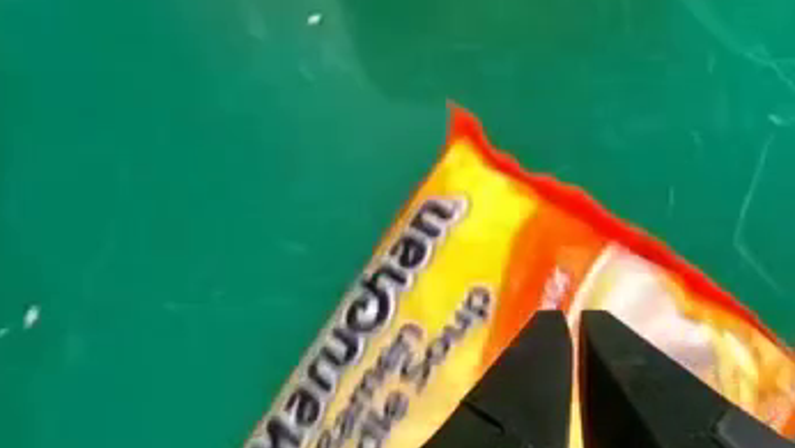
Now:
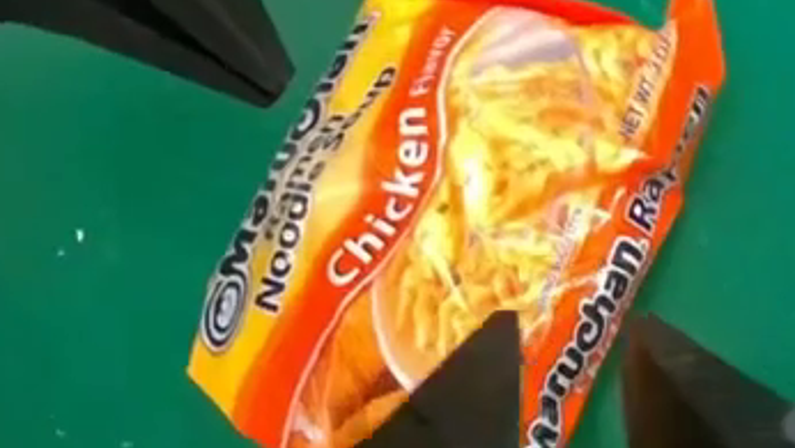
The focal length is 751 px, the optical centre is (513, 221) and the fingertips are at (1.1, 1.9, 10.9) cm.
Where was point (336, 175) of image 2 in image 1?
[420, 419]
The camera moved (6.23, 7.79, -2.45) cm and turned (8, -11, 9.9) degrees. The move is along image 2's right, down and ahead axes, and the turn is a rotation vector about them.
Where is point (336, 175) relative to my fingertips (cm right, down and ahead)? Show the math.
In image 1: (420, 419)
Lens distortion: small
Corrected for the turn = (420, 419) rotated by (-8, 11, -9.9) degrees = (610, 537)
Disparity in y = 537 - 175 = 362 px
Pixels from centre = 537 - 221 = 316 px
Depth = (focal length * move down - pixels from centre * move ahead) / disparity = (751 * 7.79 - 316 * (-2.45)) / 362 = (5850.29 - (-774.2)) / 362 = 6624.49 / 362 = 18.3 cm
Right of the camera = (x - centre x) * depth / focal length = (336 - 513) * 18.3 / 751 = -4.3 cm
Down from the camera = (y - centre y) * depth / focal length = (175 - 221) * 18.3 / 751 = -1.1 cm
Offset = (right, down, depth) - fingertips = (-4.3, -1.1, 18.3) - (1.1, 1.9, 10.9) = (-5.4, -3.0, 7.4) cm
Would closing now pinch that exact spot? no
